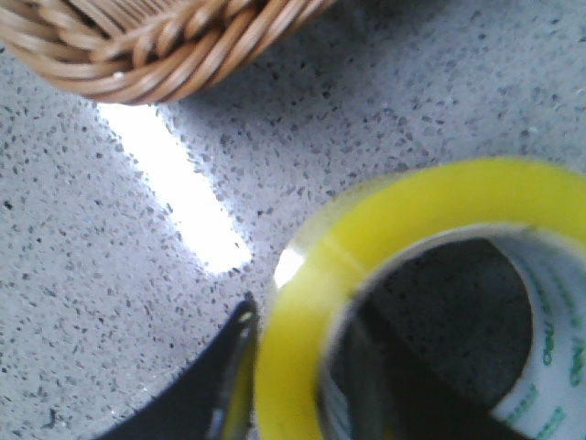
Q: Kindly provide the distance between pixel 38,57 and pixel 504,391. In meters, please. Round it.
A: 0.17 meters.
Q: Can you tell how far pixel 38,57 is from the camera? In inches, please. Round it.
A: 4 inches.
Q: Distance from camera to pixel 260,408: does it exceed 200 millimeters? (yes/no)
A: No.
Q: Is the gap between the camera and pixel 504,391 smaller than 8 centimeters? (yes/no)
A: No.
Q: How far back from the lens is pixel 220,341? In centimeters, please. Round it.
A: 9 centimeters.
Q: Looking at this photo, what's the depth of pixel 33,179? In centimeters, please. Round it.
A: 16 centimeters.
